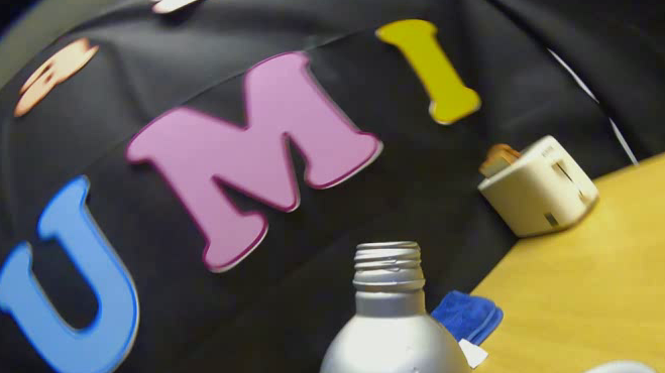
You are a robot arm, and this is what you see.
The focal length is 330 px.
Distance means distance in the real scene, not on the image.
Point (510,236) lies at a distance from point (434,17) of about 64.9 cm.
From where the picture was taken, point (512,261) is about 54.1 cm away.
The actual distance between point (348,335) and point (189,245) is close to 41.9 cm.
Point (348,335) is at a depth of 10.1 cm.
How much farther point (434,17) is than point (658,246) from the camera: 47.6 cm.
Along the optical axis, point (510,236) is offset behind point (189,245) by 14.4 cm.
The z-distance from the camera to point (130,277) is 41.7 cm.
A straight line from point (512,261) to point (130,277) would be 68.3 cm long.
